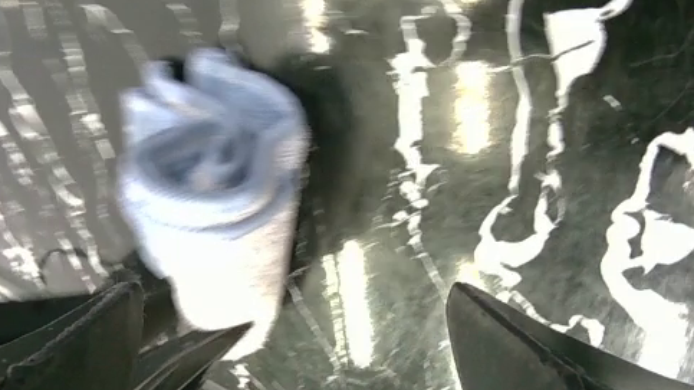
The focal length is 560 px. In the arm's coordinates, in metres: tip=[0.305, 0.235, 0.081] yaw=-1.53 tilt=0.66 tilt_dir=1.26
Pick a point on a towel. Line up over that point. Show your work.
Towel: pixel (219, 135)
Spot straight below the gripper: (415, 176)
Offset right in the picture ≈ -0.071 m
Offset up in the picture ≈ 0.003 m
Picture right, in the arm's axes = (cos(yaw), sin(yaw)) = (cos(-1.53), sin(-1.53)) = (0.041, -0.999)
Picture up, in the arm's axes = (-sin(yaw), cos(yaw)) = (0.999, 0.041)
Move = offset right · picture right + offset up · picture up = -0.071 · (0.041, -0.999) + 0.003 · (0.999, 0.041) = (0.000, 0.071) m
Goal = tip + move = (0.305, 0.235) + (0.000, 0.071) = (0.305, 0.306) m
Length of the move = √(0.000² + 0.071²) = 0.071 m
Lined up before the move (within 0.02 m)? 0.071 ≥ 0.02, so no
